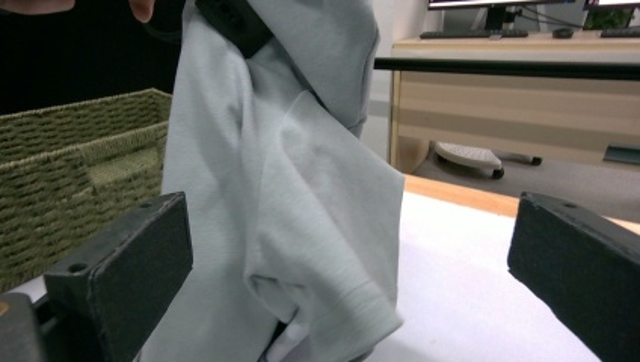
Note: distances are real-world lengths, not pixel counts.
The distance from the point at x=200, y=148 to the point at x=424, y=144 is 1955mm.
Seen from the camera, the point at x=577, y=121 lies at a depth of 1179mm.
Comparing the point at x=394, y=33 and the point at x=424, y=144, the smaller distance from the camera belongs to the point at x=394, y=33.
The point at x=577, y=121 and the point at x=557, y=245 sit about 1431mm from each other.
Of the two, the point at x=85, y=222 and the point at x=200, y=148, the one nearest the camera is the point at x=200, y=148.
